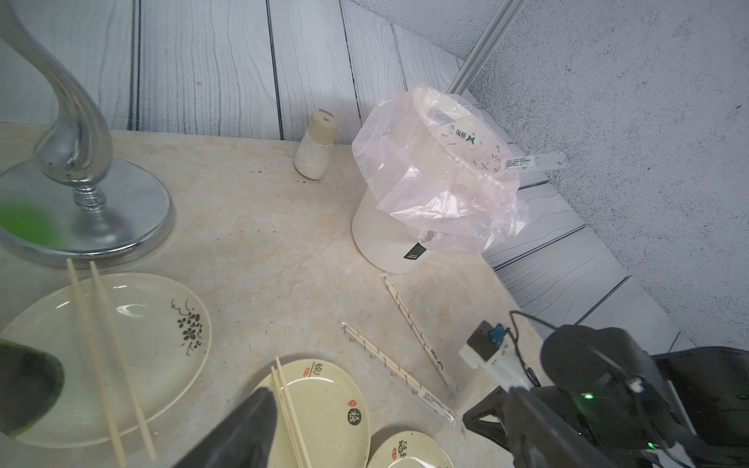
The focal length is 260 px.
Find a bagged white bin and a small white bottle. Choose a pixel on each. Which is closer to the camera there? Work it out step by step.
Bagged white bin: at (433, 158), depth ≈ 31.4 cm
Small white bottle: at (313, 151), depth ≈ 47.8 cm
Depths: 31.4 < 47.8
Closer: bagged white bin
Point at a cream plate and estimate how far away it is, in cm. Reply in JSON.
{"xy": [162, 311], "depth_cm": 28.9}
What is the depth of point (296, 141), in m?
0.554
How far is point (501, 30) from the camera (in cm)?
60.6
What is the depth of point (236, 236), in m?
0.380
